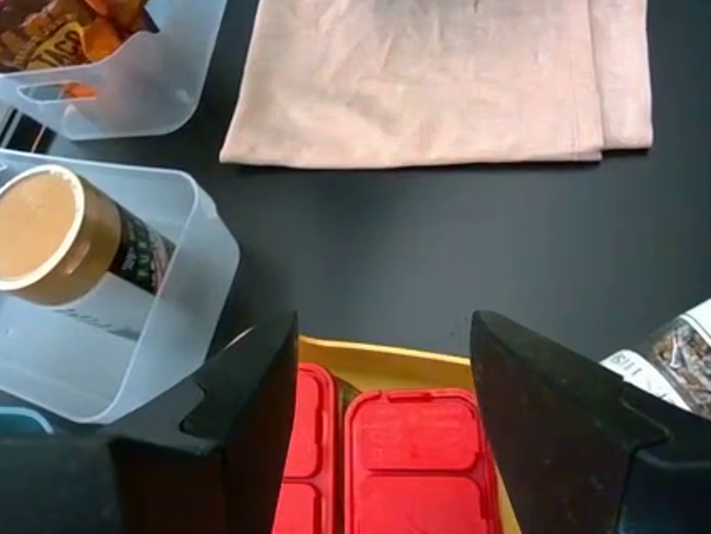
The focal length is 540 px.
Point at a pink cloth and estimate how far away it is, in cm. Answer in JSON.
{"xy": [419, 69], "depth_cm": 33.0}
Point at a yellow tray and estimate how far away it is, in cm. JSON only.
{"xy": [370, 367], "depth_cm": 25.3}
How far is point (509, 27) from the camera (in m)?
0.32
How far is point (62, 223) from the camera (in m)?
0.22
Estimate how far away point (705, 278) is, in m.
0.24
